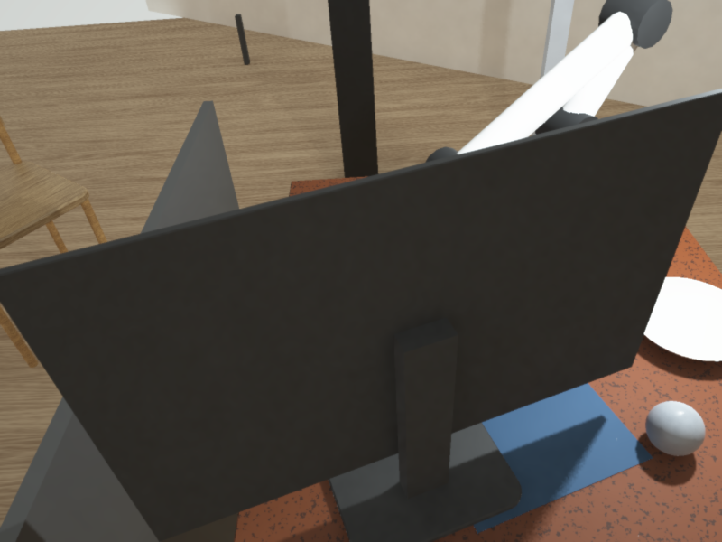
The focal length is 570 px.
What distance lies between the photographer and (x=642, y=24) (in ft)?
2.928

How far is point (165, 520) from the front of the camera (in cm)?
59.1

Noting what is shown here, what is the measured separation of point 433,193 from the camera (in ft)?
1.481

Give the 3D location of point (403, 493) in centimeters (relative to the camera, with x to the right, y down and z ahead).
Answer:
(5.3, 27.4, 69.9)

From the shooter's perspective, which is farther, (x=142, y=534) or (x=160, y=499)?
(x=142, y=534)

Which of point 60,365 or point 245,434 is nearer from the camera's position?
point 60,365

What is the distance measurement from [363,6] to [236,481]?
1.930 metres

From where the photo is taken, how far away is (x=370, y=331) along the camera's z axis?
20.63 inches

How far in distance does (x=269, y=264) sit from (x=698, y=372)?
2.282 ft

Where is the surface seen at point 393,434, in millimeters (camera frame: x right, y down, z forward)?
(36, 186, 644)

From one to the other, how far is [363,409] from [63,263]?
1.089ft

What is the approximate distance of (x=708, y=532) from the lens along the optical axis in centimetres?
65.2

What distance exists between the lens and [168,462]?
0.537m

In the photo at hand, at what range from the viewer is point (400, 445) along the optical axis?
648mm

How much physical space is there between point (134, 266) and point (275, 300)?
114 millimetres

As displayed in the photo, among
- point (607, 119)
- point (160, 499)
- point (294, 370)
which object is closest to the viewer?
point (607, 119)

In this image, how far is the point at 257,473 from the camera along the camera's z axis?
23.55 inches
